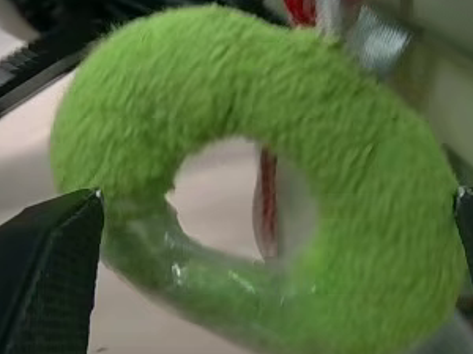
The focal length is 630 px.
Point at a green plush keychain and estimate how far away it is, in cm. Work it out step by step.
Location: (180, 81)
Endpoints: (72, 85), (462, 280)
Size in pixels = sqrt((462 - 72)**2 + (280 - 85)**2) = 436 px
Actual size ~ 7.6 cm
Depth = focal length * actual size / size in pixels = 630 * 7.6 / 436 = 11.0 cm
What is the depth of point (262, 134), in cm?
10.6
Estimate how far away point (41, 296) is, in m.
0.070
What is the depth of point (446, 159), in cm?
10.6
